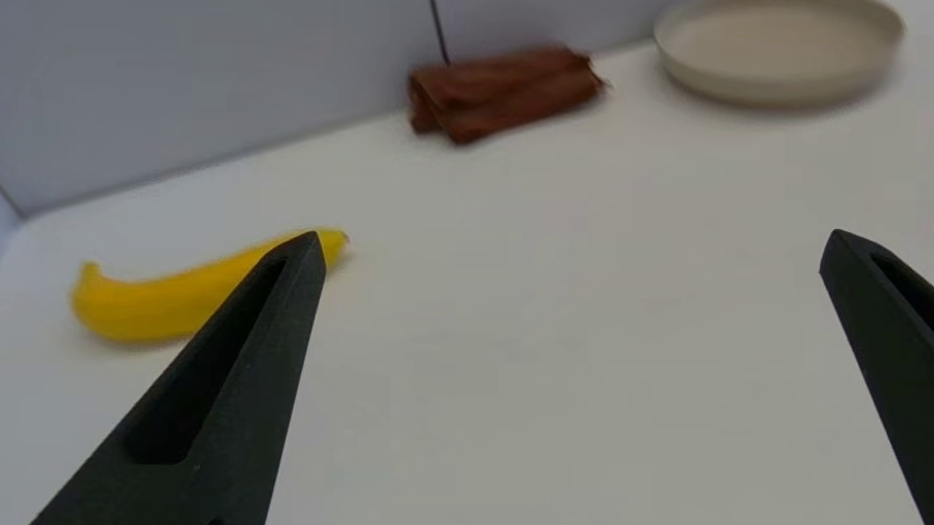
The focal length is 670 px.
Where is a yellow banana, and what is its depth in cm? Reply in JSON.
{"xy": [132, 310], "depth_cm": 42.1}
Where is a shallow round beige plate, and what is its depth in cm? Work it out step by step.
Location: (761, 45)
Edges: (659, 46), (896, 46)
Apparent span = 896 − 659 = 237 px
True span ≈ 20.3 cm
Depth = focal length × true span / apparent span = 670 × 20.3 / 237 = 57.4 cm
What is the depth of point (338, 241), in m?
0.46
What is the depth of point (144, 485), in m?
0.07
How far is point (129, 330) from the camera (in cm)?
42.5
